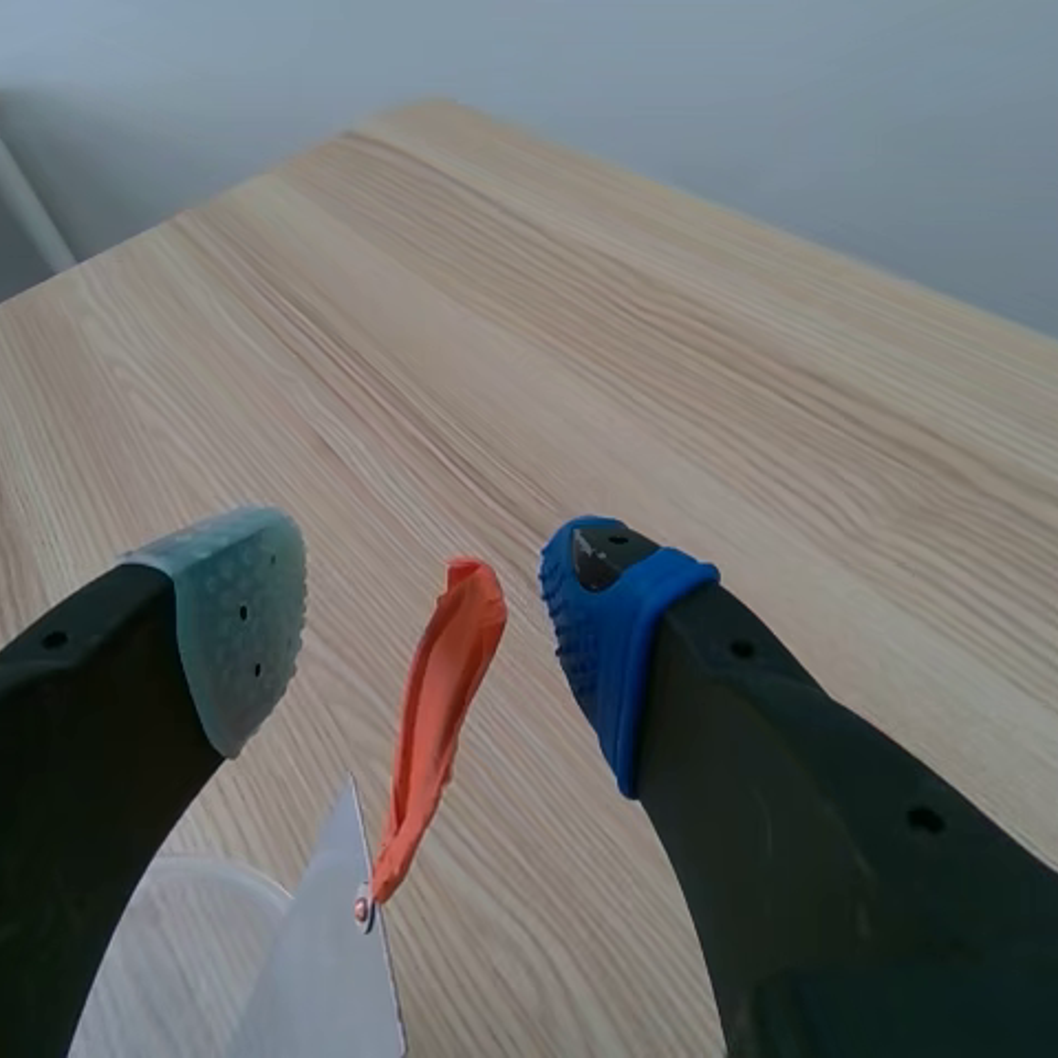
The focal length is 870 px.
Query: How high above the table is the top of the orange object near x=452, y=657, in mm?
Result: 174
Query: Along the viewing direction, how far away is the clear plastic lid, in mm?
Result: 257
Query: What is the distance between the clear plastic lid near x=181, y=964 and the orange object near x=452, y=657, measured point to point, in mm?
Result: 210
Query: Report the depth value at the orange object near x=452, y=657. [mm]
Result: 108
